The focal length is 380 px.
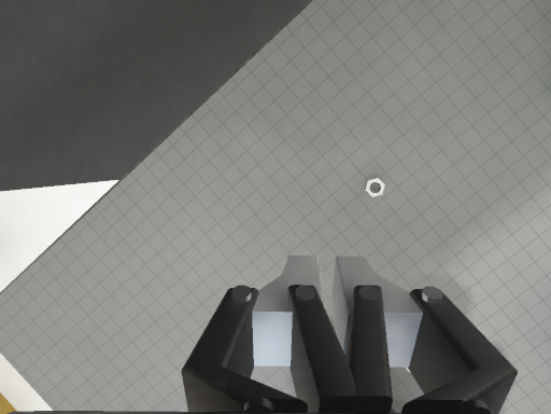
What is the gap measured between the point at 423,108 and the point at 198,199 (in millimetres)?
138

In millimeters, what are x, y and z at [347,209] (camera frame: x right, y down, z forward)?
(41, 2, 221)

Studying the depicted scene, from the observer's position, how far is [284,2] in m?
0.49

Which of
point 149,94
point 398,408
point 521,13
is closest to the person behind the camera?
point 521,13

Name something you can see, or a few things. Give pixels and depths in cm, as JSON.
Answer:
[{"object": "nut", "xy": [380, 187], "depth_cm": 21.4}]

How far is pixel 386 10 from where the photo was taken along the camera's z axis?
206mm

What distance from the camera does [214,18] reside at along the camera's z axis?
1.296ft

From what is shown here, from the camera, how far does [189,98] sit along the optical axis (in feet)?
1.76

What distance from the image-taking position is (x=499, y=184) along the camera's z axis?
212 mm

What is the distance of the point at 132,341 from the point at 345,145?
17.9cm

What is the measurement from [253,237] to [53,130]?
244 millimetres

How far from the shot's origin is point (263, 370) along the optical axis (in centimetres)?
23.6

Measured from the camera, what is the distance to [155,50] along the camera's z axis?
0.36m

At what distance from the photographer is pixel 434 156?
213mm

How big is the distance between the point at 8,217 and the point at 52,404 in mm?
1180

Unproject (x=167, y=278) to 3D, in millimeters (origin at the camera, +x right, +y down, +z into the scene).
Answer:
(-66, 44, 234)

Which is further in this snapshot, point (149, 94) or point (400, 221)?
point (149, 94)

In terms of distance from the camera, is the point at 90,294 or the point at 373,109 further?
the point at 90,294
